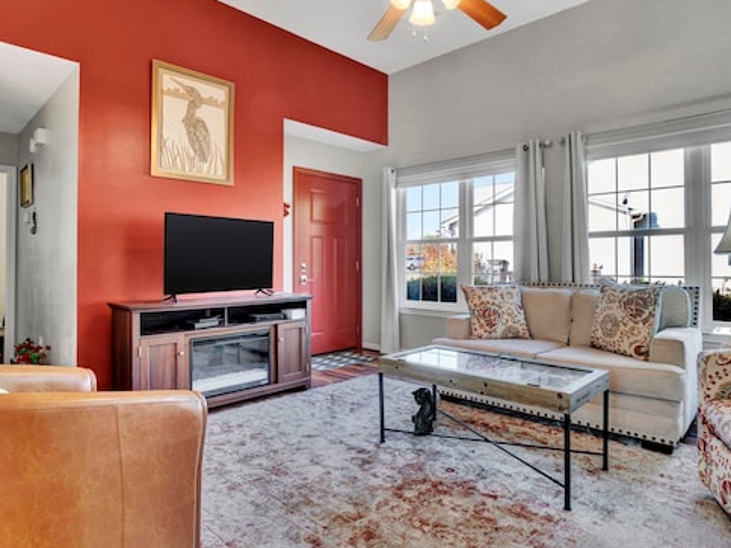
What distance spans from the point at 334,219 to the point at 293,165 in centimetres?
78

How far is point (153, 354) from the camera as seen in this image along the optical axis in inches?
123

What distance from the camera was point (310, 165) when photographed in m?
5.12

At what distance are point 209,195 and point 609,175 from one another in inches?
133

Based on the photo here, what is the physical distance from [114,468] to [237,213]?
10.1 ft

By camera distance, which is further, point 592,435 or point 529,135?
point 529,135

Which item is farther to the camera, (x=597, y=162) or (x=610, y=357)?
(x=597, y=162)

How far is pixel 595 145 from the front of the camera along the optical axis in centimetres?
377

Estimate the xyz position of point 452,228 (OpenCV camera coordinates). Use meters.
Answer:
(0.95, -0.49, 4.94)

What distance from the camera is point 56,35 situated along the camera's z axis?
306cm

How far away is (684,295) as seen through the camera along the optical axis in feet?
10.1

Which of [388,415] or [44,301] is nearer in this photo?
[388,415]

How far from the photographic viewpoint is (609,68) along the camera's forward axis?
369 cm

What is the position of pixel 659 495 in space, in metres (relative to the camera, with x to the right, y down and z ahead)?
(1.32, 1.00, 2.03)

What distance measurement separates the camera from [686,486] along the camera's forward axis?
211 centimetres

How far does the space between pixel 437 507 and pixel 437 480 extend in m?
0.24

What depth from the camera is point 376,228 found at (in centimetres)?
547

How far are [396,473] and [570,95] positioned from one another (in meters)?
3.42

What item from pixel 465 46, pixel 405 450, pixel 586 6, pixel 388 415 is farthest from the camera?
pixel 465 46

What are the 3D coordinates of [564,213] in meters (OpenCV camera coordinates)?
(1.69, -0.51, 3.85)

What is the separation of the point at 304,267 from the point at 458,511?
3467 millimetres

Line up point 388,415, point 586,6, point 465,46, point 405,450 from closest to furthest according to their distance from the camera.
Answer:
point 405,450
point 388,415
point 586,6
point 465,46

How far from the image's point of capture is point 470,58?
456 centimetres
